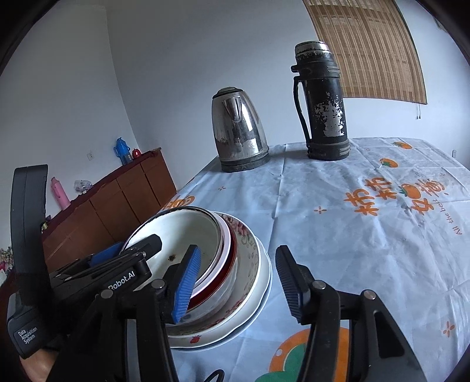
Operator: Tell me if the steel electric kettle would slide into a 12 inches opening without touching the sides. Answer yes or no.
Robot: yes
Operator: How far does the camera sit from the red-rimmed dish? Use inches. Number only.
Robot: 5.1
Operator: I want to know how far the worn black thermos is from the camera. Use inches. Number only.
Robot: 14.4
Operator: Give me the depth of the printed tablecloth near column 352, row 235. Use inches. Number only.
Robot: 8.3
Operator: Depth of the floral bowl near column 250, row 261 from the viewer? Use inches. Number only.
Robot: 7.0
